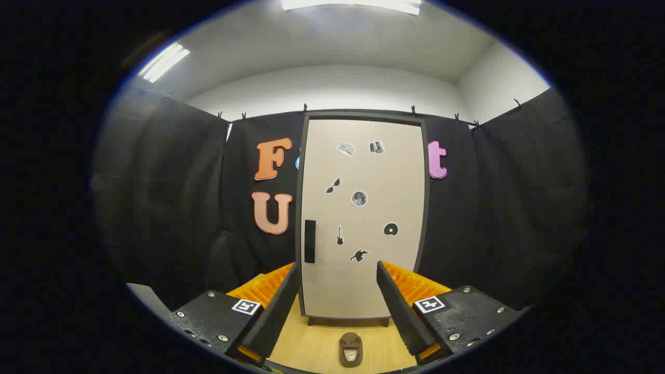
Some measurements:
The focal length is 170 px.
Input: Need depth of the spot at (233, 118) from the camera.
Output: 48.3 in
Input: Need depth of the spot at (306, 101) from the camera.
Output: 47.1 in
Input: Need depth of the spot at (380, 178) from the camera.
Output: 17.5 in
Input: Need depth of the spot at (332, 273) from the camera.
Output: 18.0 in
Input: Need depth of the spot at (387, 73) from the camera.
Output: 46.4 in
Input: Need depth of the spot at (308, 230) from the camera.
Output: 17.8 in
